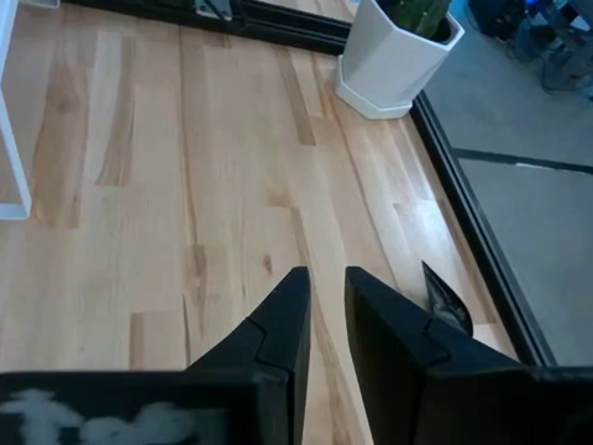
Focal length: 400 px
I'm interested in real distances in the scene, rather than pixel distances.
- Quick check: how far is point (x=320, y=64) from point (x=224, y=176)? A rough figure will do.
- 11 inches
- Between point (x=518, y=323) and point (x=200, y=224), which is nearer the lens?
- point (x=200, y=224)
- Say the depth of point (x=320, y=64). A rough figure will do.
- 24 inches
